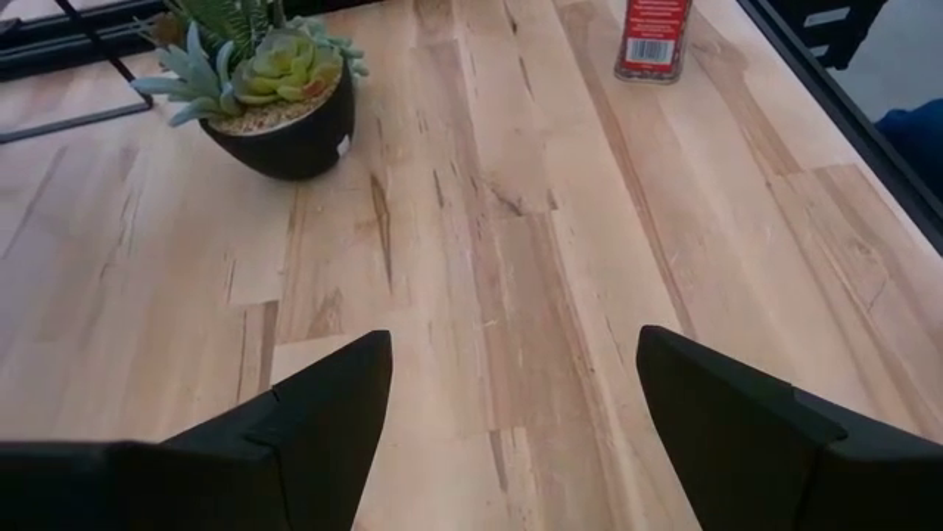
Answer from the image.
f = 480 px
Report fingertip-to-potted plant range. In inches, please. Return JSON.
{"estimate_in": 10.3}
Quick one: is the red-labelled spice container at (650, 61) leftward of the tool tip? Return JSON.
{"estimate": false}
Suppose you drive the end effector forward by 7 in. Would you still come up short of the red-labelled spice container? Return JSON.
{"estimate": true}
